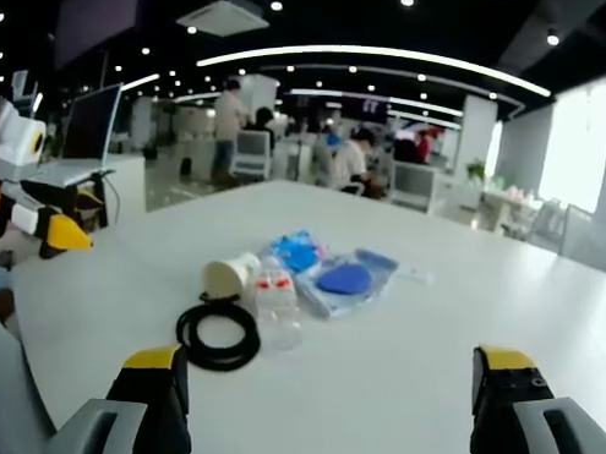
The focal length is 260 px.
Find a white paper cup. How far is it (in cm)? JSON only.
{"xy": [228, 278], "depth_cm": 33.0}
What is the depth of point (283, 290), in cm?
32.1
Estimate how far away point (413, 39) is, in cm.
290.7
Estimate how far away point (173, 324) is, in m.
0.287
